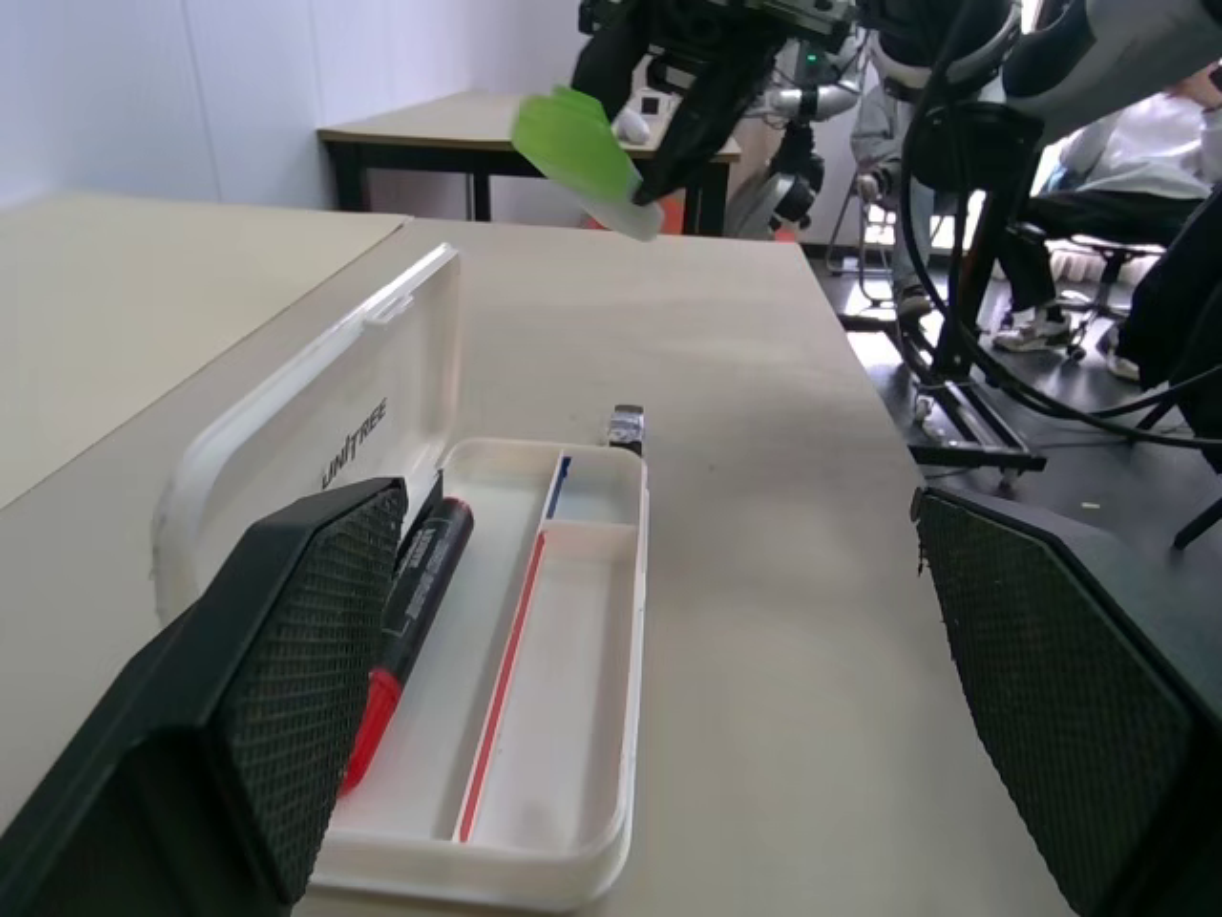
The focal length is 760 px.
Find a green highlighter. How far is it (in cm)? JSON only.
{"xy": [562, 132], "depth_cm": 27.2}
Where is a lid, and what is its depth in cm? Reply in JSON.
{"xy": [363, 405], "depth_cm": 24.5}
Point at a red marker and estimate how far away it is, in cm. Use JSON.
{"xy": [434, 553], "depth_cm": 28.7}
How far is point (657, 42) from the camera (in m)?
0.297
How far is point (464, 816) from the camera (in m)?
0.209
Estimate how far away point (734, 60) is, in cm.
29.2
